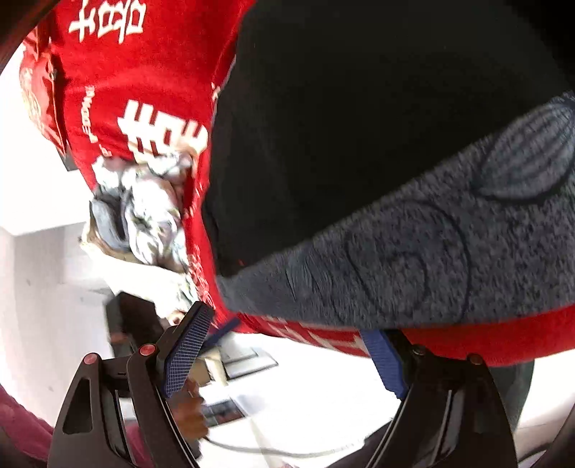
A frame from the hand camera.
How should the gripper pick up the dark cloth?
Pinch a fold or edge gently between the jaws and lift slowly so it doesn't slip.
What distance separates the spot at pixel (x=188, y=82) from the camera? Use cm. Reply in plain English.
In this image, the depth of the spot at pixel (x=188, y=82) is roughly 38.2 centimetres.
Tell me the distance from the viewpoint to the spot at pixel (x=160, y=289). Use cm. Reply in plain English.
The distance between the lens and the spot at pixel (x=160, y=289) is 69.8 centimetres.
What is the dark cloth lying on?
A red patterned fabric
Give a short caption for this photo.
Gripper reaching toward cloth on red fabric
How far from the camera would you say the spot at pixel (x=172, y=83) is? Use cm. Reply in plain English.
The camera sees the spot at pixel (x=172, y=83) at a depth of 37.1 centimetres.
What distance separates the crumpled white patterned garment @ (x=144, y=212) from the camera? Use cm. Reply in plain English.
The crumpled white patterned garment @ (x=144, y=212) sits 58.1 centimetres from the camera.
